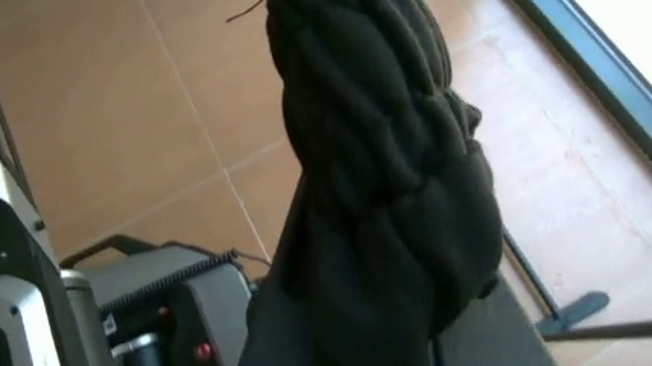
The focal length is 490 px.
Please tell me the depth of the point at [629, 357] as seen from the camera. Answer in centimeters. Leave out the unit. 110.9
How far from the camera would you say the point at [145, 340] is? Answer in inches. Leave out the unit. 38.5
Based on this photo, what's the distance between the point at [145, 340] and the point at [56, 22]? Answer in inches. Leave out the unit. 42.6
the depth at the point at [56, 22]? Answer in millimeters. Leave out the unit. 1511
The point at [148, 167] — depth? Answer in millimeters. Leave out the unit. 1327
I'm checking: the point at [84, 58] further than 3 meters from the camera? No
